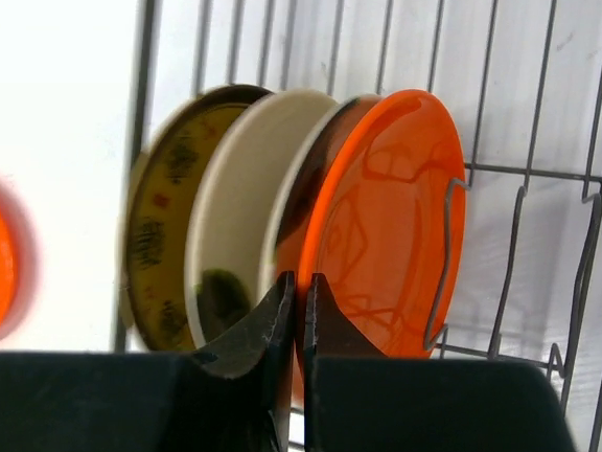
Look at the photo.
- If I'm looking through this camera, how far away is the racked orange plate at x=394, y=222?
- Around 7.9 in.
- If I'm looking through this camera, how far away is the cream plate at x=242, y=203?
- Around 6.3 in.
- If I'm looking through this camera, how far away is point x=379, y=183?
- Around 7.3 in.
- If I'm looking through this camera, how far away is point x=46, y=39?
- Around 13.2 in.
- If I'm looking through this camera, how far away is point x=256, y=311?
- Around 4.1 in.
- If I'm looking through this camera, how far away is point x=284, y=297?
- Around 4.5 in.
